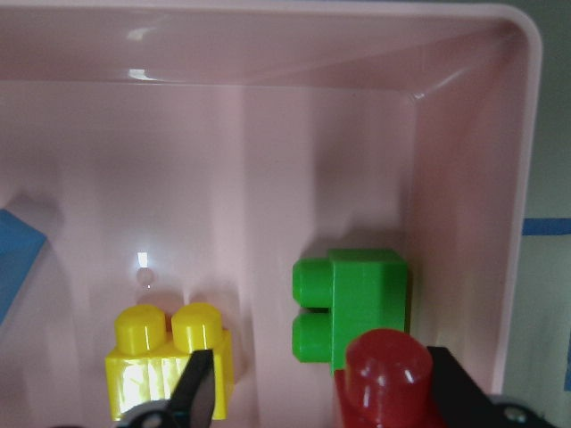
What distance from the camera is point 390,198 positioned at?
0.235 metres

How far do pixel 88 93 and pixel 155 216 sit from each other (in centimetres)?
7.7

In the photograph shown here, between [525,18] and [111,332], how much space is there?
256 mm

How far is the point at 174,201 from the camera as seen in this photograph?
0.238m

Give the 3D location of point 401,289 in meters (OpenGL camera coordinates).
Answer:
(0.056, -0.040, -0.211)

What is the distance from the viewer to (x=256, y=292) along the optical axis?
0.804 feet

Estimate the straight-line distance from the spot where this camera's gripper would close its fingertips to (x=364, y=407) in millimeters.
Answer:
24

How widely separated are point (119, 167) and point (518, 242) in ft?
0.665

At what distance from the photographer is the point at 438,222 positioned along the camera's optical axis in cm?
19.9

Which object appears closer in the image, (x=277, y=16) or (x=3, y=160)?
(x=277, y=16)

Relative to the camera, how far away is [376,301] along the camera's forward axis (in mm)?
212

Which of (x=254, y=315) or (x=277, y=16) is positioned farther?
(x=254, y=315)

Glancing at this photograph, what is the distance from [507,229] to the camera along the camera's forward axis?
0.141 meters

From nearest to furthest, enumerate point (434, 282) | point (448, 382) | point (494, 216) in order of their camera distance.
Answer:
point (448, 382) → point (494, 216) → point (434, 282)

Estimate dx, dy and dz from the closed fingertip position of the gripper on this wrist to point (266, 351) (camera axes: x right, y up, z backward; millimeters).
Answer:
(-26, -26, -91)

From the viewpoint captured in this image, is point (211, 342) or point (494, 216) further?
point (211, 342)

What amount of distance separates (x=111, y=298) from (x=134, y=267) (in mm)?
24

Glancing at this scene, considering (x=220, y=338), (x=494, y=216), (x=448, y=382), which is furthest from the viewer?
(x=220, y=338)

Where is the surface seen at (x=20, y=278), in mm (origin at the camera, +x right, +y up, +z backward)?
(-157, -39, -238)

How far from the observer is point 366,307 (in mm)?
213

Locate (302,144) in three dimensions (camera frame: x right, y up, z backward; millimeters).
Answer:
(6, 37, -231)

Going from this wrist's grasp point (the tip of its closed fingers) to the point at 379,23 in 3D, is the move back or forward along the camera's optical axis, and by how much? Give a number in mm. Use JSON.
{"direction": "back", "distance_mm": 27}

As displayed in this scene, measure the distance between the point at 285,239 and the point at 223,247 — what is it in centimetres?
3.7

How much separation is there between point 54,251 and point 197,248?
0.085m

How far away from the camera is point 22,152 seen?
0.234m

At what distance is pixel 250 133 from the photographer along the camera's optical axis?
9.10 inches

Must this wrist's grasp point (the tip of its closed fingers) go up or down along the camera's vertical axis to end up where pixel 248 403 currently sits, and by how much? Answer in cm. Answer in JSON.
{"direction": "down", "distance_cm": 6.0}
